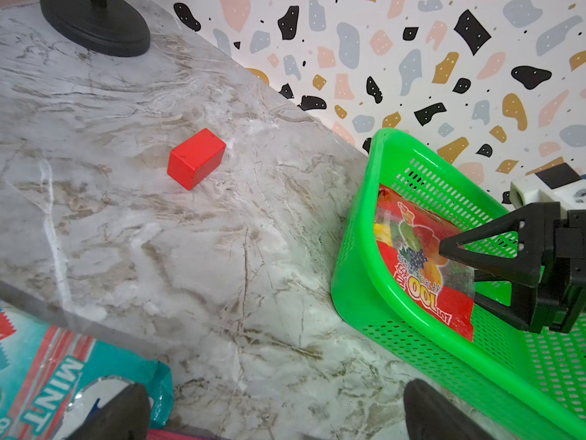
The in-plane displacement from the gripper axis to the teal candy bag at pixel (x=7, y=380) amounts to 5 in left and 1 in down.
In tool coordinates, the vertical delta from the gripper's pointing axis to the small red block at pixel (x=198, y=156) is 2 in up.
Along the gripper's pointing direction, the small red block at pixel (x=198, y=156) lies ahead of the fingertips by 8 in.
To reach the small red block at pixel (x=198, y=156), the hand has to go left.
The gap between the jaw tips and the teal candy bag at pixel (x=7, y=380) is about 5 in.
